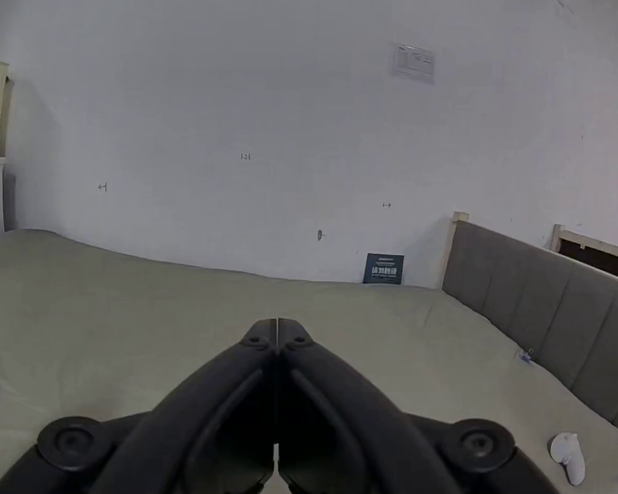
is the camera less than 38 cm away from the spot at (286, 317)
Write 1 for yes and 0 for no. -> 0
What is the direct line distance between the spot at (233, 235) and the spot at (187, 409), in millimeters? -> ~1163 mm
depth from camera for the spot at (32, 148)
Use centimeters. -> ~96.6 cm
